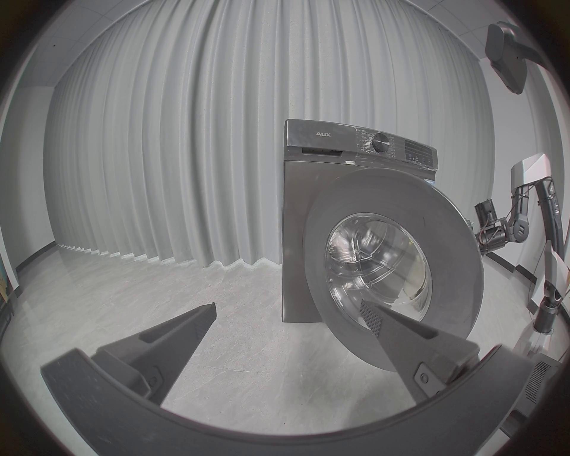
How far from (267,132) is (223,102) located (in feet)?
1.171

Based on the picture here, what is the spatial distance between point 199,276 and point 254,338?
0.630m

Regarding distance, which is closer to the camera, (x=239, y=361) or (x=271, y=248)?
(x=239, y=361)

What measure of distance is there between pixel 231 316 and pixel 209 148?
98.0 cm

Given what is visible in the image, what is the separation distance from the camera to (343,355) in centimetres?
50.9

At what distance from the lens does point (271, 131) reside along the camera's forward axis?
32.84 inches

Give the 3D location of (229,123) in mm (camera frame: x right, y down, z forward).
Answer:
(-345, -656, 833)

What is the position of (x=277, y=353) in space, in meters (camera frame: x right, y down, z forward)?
(-0.031, 0.526, 0.536)

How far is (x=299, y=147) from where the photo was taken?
407 mm

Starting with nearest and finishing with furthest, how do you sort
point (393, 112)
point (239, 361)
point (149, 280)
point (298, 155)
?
point (298, 155)
point (239, 361)
point (393, 112)
point (149, 280)

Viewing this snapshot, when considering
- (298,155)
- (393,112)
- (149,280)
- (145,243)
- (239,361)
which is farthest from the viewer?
(145,243)

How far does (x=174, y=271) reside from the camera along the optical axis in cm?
100.4

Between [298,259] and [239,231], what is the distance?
654mm

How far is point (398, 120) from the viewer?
2.818 feet

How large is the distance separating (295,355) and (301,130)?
0.818 metres

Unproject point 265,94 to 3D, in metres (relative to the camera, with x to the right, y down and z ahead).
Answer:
(-0.116, -0.815, 0.760)

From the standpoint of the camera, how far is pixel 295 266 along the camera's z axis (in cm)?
55.2

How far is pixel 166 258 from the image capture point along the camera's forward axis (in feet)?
3.598

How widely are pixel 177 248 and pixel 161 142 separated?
782mm

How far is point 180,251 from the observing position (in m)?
1.069

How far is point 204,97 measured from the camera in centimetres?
72.8

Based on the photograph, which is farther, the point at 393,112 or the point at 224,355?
the point at 393,112

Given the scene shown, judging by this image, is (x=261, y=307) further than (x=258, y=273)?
No
